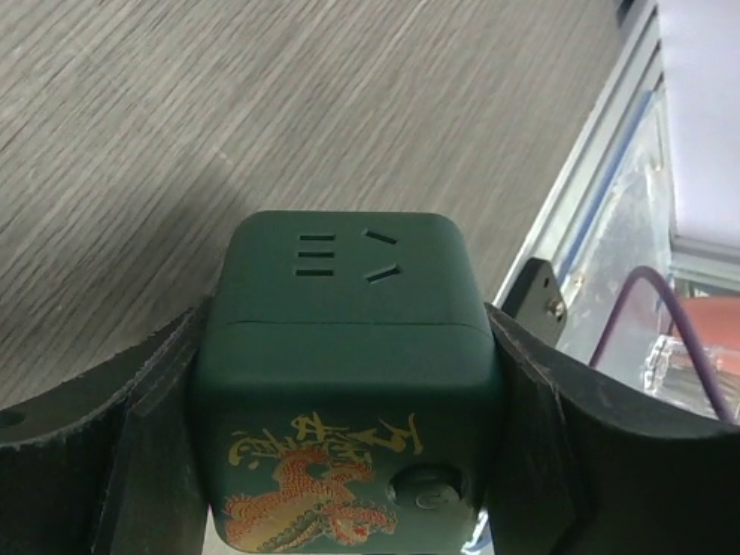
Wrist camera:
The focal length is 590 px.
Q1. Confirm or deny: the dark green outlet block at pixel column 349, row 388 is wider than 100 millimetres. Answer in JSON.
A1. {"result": false}

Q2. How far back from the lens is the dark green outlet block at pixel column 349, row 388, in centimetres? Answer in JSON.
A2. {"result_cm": 9.5}

